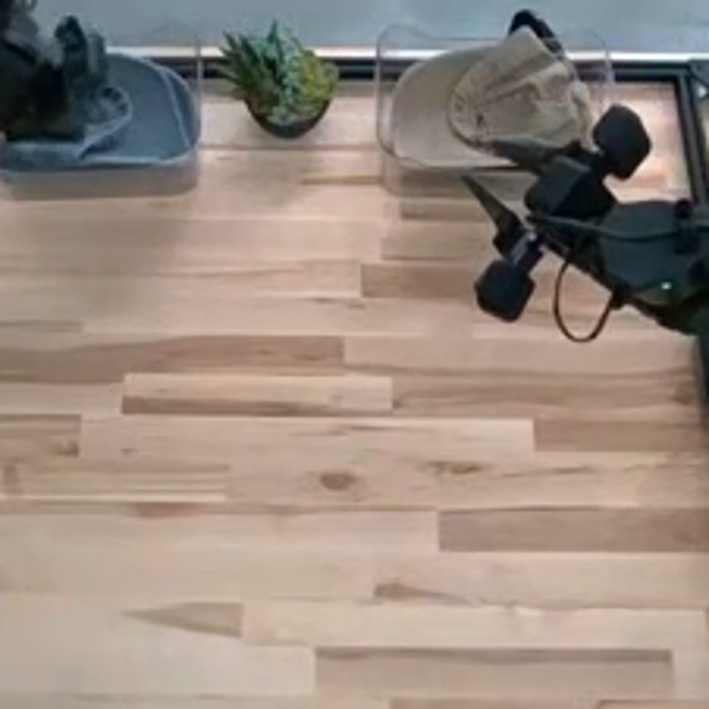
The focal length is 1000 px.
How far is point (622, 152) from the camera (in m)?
0.78
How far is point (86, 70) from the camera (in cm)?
86.5
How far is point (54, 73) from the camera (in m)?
0.89
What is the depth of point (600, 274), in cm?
75.3
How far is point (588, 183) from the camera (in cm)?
71.8
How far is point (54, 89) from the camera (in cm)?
89.5
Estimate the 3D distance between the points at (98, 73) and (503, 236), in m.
0.37
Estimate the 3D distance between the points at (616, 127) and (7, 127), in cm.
53.6
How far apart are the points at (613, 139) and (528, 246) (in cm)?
10.5
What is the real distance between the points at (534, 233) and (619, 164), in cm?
11.9
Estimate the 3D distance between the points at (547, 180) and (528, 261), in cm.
8.4
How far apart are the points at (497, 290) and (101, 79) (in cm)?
38.4
